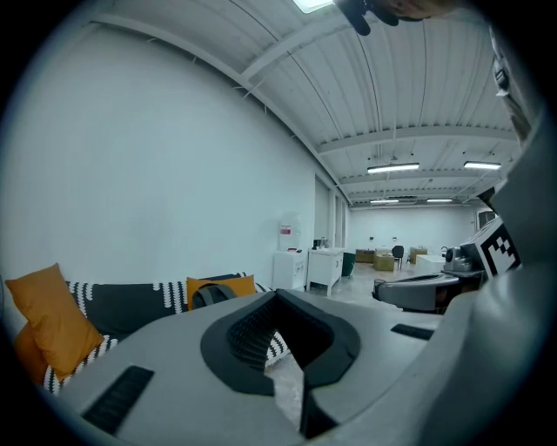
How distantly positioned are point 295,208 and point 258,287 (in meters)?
1.31

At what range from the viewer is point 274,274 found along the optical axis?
5.085ft

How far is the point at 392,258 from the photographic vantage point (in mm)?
3312

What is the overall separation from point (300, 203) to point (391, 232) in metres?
4.68

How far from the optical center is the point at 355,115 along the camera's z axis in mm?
1494

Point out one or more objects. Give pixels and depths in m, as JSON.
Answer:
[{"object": "backpack", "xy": [212, 294], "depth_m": 0.706}]

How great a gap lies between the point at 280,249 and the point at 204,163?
1.25 metres

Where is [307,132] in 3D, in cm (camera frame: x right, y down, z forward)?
(51.8, -163.6, 204.8)

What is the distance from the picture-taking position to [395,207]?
4244 millimetres

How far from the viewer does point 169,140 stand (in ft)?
2.37

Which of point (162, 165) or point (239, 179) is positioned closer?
point (162, 165)

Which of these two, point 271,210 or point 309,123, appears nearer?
point 271,210

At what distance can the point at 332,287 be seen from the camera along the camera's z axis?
2.44 meters

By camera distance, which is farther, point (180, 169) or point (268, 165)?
point (268, 165)

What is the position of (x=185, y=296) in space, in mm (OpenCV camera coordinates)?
(-661, 516, 755)

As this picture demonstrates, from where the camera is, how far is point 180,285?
77.0 cm

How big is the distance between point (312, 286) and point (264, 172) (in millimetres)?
2243

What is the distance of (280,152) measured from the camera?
176.9 centimetres
